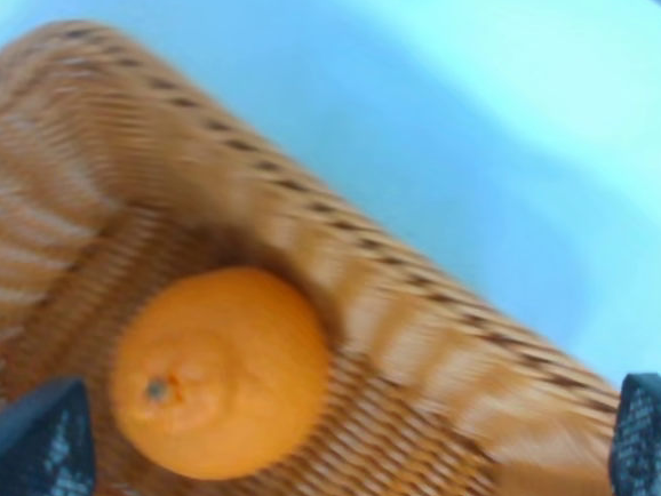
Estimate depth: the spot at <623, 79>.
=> 32.9 centimeters
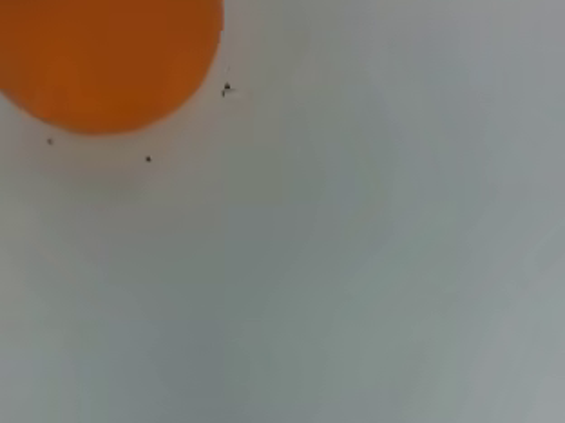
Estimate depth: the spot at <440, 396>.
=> 38.4 centimeters
